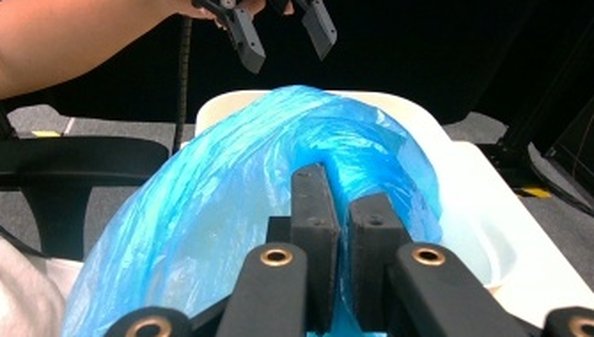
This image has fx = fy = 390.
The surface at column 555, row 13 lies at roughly 144.0 cm from the camera.
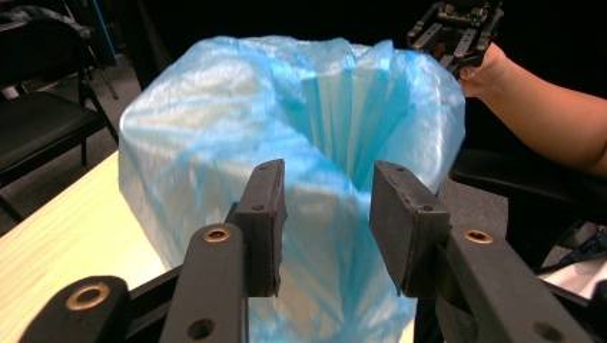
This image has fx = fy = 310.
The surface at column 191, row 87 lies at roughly 17.4 cm from the camera.
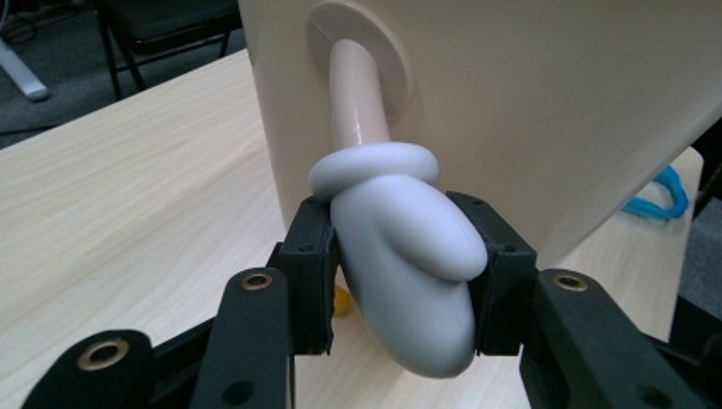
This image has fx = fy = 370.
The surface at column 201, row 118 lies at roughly 43.7 cm from the camera.
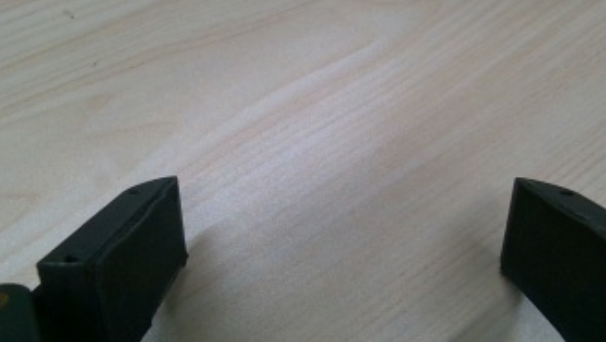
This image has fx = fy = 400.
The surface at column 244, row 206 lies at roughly 10.9 cm from the camera.
